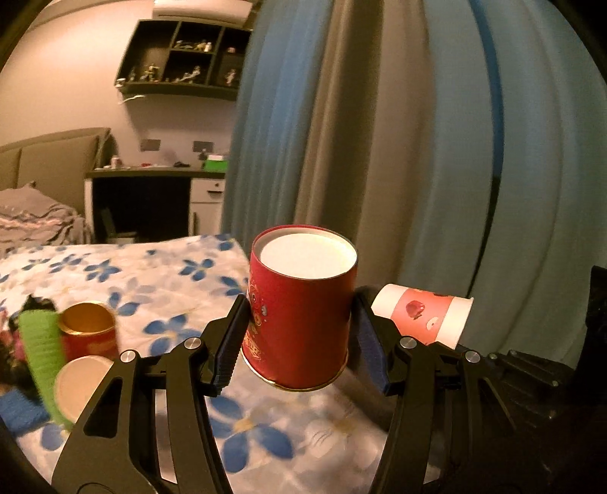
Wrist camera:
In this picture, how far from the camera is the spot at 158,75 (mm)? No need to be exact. 1129
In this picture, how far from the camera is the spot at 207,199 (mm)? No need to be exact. 1307
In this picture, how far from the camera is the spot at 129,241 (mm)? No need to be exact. 1214
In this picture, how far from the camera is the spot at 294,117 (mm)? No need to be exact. 556
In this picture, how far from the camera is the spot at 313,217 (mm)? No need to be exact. 489
